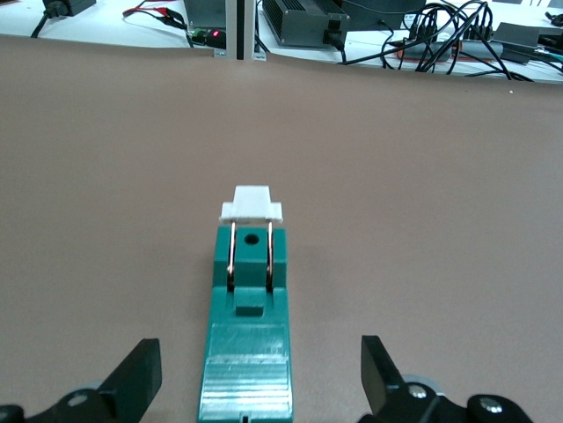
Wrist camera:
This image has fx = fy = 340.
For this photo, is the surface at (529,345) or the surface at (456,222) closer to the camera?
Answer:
the surface at (529,345)
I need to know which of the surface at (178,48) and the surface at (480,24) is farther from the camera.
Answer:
the surface at (480,24)
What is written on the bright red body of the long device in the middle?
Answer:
The device's body is teal green, not red.
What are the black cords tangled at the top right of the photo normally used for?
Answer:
They are normally used to carry power or signals between electronic devices.
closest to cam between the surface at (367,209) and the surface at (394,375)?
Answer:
the surface at (394,375)
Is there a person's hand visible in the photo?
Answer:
No, there is no hand in view.
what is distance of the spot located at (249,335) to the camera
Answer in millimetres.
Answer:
about 171 millimeters
